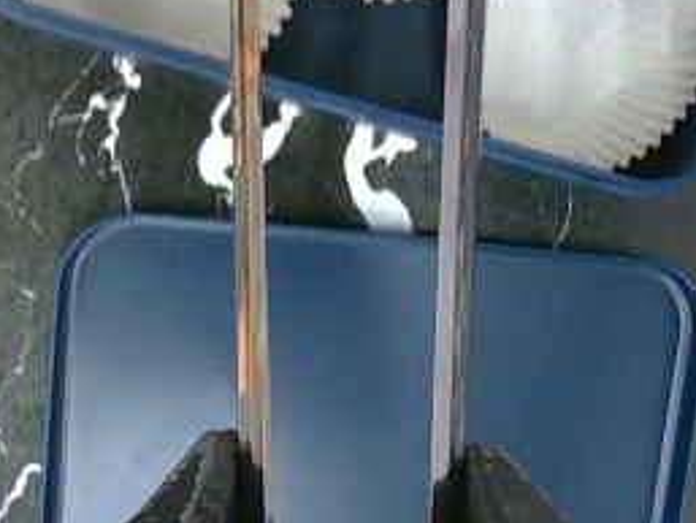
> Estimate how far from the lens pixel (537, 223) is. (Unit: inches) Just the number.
12
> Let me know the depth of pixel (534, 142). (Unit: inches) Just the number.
12
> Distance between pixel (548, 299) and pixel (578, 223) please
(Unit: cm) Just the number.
2
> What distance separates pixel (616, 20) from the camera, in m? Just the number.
0.29
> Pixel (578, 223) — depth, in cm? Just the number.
31
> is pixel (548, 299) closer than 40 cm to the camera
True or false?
true
